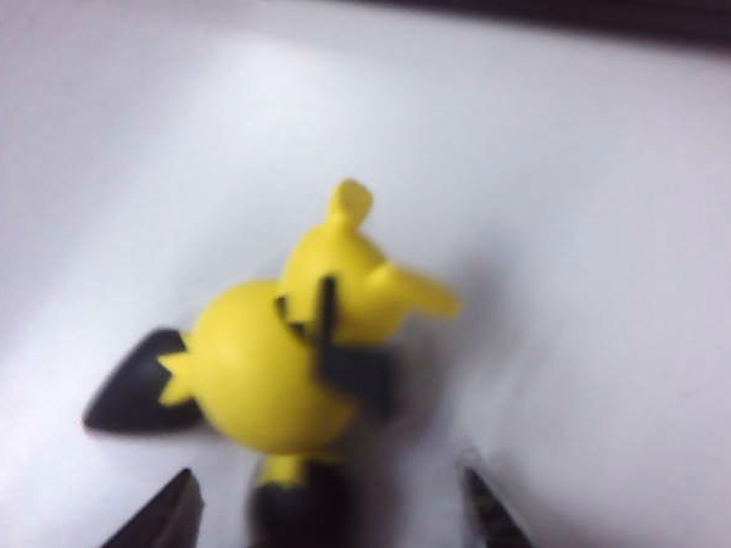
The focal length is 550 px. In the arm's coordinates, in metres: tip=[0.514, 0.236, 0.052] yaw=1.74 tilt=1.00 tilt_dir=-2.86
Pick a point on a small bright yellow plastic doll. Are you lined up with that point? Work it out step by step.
Small bright yellow plastic doll: at (303, 359)
Going straight down, the gripper lands at: (330, 476)
Gap right in the picture ≈ -0.002 m
Gap up in the picture ≈ 0.017 m
Picture right, in the arm's axes = (cos(yaw), sin(yaw)) = (cos(1.74), sin(1.74)) = (-0.168, 0.986)
Picture up, in the arm's axes = (-sin(yaw), cos(yaw)) = (-0.986, -0.168)
Move = gap right × picture right + gap up × picture up = -0.002 × (-0.168, 0.986) + 0.017 × (-0.986, -0.168) = (-0.016, -0.005) m
Goal = tip + move = (0.514, 0.236) + (-0.016, -0.005) = (0.498, 0.231) m
Distance to move = √((-0.016)² + (-0.005)²) = 0.017 m
Lined up (within 0.02 m)? 0.017 < 0.02, so yes
